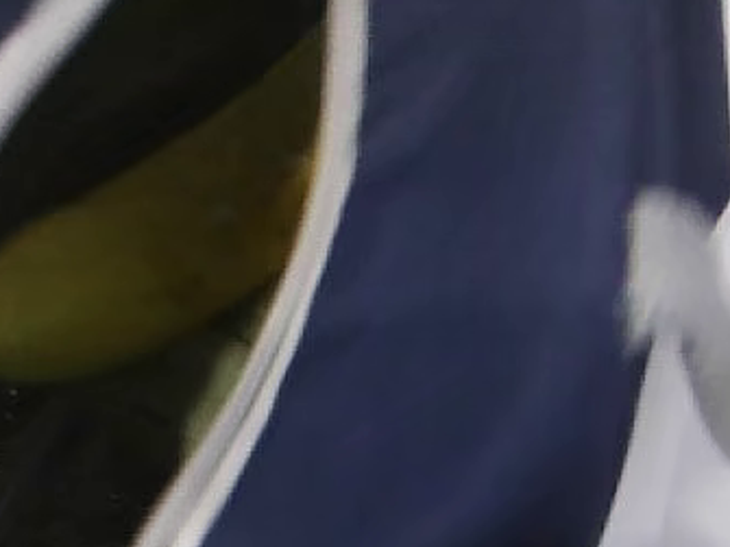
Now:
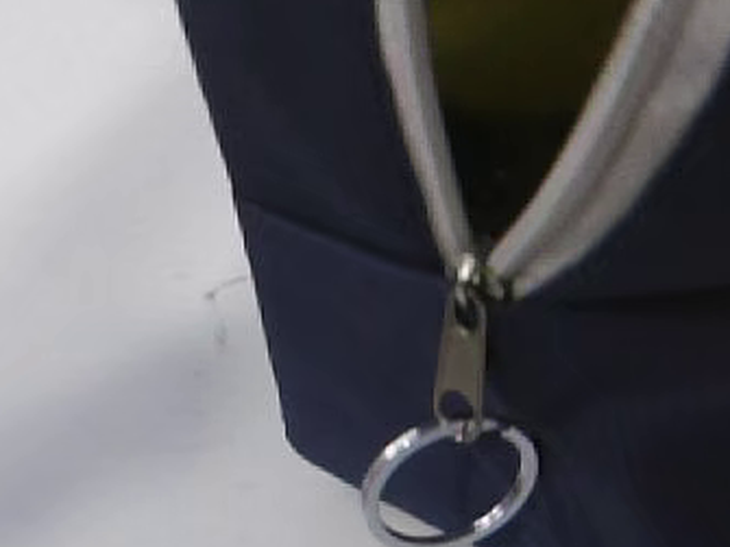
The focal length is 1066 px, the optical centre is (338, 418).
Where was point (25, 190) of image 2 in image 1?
out of view
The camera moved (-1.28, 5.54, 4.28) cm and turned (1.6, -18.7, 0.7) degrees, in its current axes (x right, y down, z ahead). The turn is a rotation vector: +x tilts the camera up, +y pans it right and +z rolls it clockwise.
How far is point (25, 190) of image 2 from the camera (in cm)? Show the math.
Match in image 1: out of view, so can't triangulate
Depth: about 39.0 cm
